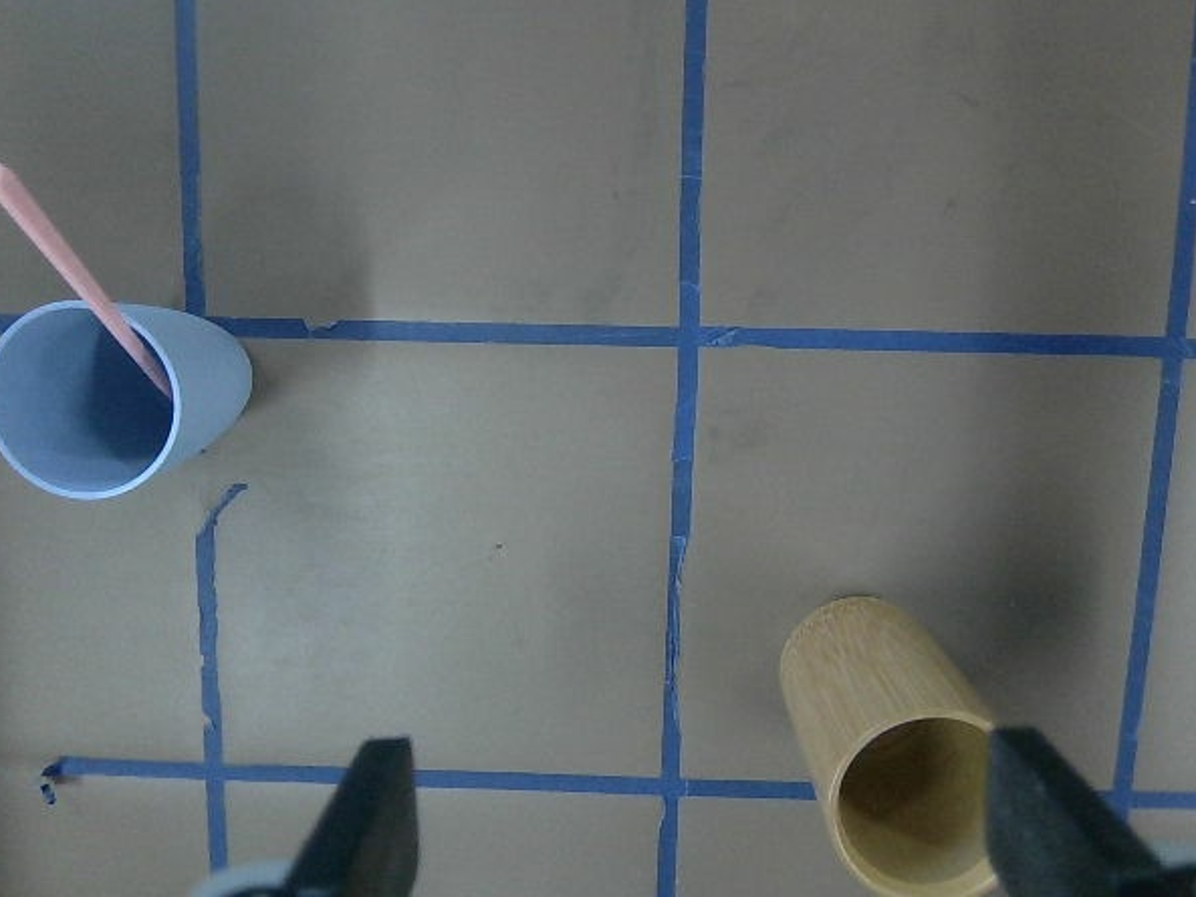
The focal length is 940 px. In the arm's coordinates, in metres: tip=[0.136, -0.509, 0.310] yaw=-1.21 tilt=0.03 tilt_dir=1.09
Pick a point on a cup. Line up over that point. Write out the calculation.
Cup: pixel (85, 428)
Where the gripper would land: (665, 475)
Gap right in the image: about -0.258 m
Gap up in the image: about 0.034 m
Image right, in the arm's axes = (cos(yaw), sin(yaw)) = (cos(-1.21), sin(-1.21)) = (0.353, -0.936)
Image up, in the arm's axes = (-sin(yaw), cos(yaw)) = (0.936, 0.353)
Move = gap right * image right + gap up * image up = -0.258 * (0.353, -0.936) + 0.034 * (0.936, 0.353) = (-0.059, 0.253) m
Target = tip + move = (0.136, -0.509) + (-0.059, 0.253) = (0.077, -0.256) m
Distance to move = sqrt((-0.059)^2 + 0.253^2) = 0.260 m
Lined up to begin with (within 0.02 m)? 0.260 >= 0.02, so no
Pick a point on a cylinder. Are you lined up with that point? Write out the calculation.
Cylinder: pixel (892, 724)
Where the gripper would land: (665, 475)
Gap right in the image: about 0.083 m
Gap up in the image: about -0.078 m
Image right, in the arm's axes = (cos(yaw), sin(yaw)) = (cos(-1.21), sin(-1.21)) = (0.353, -0.936)
Image up, in the arm's axes = (-sin(yaw), cos(yaw)) = (0.936, 0.353)
Move = gap right * image right + gap up * image up = 0.083 * (0.353, -0.936) + (-0.078) * (0.936, 0.353) = (-0.044, -0.105) m
Target = tip + move = (0.136, -0.509) + (-0.044, -0.105) = (0.092, -0.614) m
Distance to move = sqrt((-0.044)^2 + (-0.105)^2) = 0.114 m
Lined up (within 0.02 m)? 0.114 >= 0.02, so no
